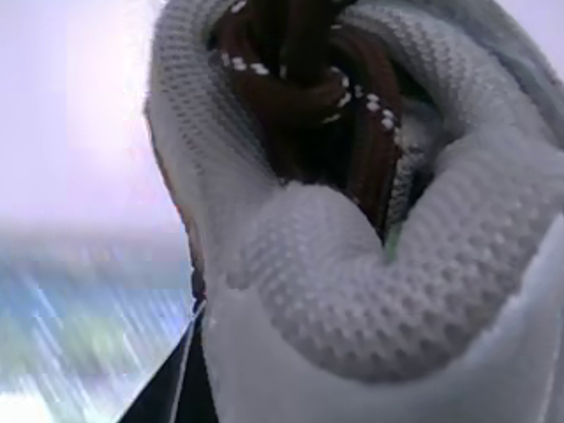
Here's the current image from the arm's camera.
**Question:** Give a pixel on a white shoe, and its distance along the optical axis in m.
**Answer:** <381, 237>, 0.069 m

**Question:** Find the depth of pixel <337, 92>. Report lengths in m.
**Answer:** 0.074 m

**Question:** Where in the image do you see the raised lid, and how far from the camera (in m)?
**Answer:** The camera can't see the raised lid from here.

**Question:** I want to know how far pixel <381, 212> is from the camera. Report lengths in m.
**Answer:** 0.071 m

